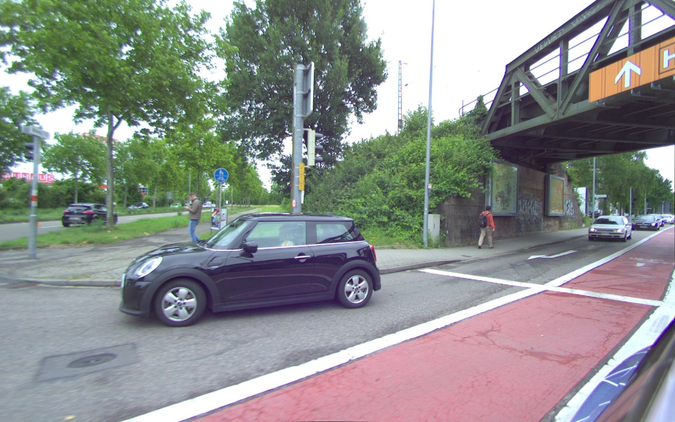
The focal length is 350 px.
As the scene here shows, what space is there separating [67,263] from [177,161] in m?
25.6

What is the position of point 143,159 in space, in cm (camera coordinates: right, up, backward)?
(-3242, 774, -5975)

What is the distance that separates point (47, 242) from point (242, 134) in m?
11.5

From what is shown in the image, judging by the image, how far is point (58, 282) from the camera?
6.85 m

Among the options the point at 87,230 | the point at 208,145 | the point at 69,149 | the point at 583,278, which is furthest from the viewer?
the point at 69,149

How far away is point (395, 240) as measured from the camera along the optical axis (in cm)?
1308

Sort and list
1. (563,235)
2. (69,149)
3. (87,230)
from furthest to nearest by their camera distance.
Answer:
(69,149) → (563,235) → (87,230)

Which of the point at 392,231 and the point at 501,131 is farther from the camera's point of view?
the point at 501,131

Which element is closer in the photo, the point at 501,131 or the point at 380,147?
the point at 501,131

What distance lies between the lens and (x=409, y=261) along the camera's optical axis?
9.64 metres

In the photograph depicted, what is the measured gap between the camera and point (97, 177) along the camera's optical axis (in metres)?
48.5

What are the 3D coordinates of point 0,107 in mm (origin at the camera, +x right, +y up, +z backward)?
(-28580, 8253, -29968)

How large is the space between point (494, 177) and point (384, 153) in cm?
610

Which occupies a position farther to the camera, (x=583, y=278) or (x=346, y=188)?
(x=346, y=188)

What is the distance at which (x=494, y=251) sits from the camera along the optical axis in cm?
1349

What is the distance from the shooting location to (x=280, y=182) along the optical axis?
25608mm

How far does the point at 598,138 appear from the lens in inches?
767

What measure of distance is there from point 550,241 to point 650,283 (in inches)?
442

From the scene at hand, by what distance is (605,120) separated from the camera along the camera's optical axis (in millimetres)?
14523

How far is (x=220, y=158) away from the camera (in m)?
33.0

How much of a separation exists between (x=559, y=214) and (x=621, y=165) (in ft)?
87.1

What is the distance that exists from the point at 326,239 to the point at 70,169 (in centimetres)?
4909

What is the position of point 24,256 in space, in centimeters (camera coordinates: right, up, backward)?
(-863, -132, -978)
